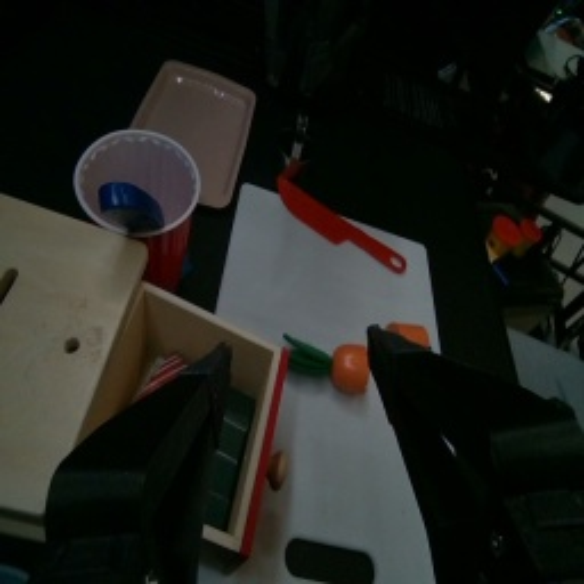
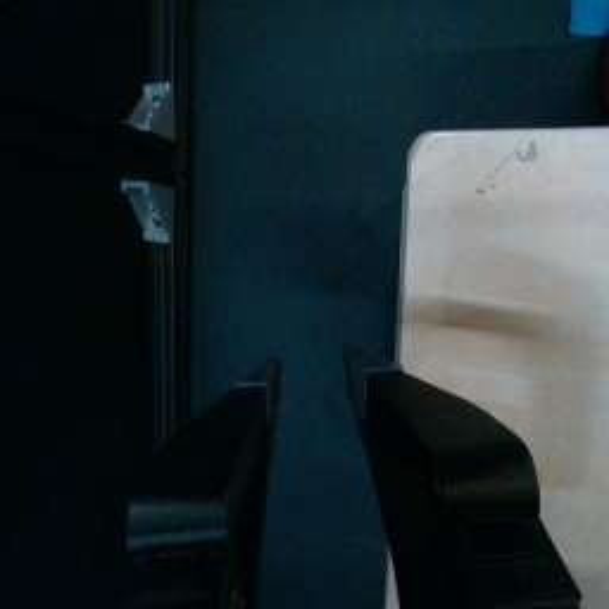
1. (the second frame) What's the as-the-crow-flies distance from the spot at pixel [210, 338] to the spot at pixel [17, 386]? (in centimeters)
13.8
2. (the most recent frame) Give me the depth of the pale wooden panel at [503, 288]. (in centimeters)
13.8
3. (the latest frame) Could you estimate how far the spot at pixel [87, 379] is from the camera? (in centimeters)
24.4
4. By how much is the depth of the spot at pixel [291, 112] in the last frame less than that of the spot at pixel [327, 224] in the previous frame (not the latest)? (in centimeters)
24.5
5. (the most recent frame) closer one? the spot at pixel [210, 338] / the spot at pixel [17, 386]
spot at pixel [17, 386]
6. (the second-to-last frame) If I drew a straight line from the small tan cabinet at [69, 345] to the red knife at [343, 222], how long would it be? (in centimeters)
38.1
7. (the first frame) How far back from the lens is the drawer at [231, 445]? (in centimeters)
30.1
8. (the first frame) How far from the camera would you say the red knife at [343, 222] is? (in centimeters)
53.0
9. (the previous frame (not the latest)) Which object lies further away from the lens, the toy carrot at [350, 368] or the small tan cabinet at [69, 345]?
toy carrot
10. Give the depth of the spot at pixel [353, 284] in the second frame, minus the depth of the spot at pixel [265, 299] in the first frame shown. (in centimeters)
-16.1
